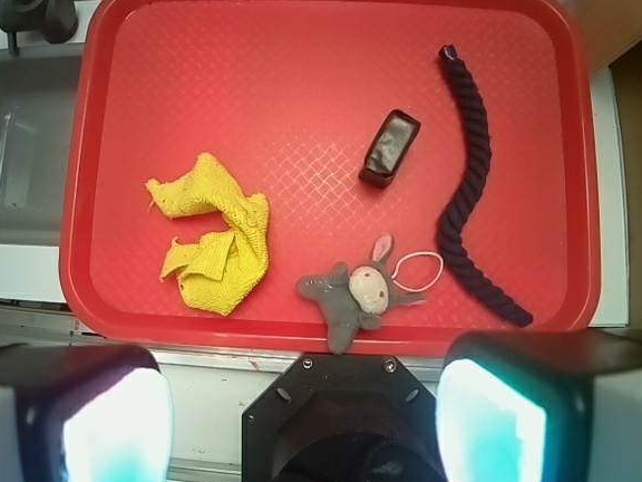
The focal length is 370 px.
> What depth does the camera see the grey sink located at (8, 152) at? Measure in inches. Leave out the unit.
11.8
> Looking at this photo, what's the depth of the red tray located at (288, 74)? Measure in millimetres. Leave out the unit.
302
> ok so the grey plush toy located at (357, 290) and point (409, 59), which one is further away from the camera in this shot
point (409, 59)
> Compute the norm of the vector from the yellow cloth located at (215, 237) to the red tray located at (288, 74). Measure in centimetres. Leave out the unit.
14.9
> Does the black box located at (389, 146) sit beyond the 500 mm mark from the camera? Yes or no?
No.
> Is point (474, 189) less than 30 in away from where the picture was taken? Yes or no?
Yes.
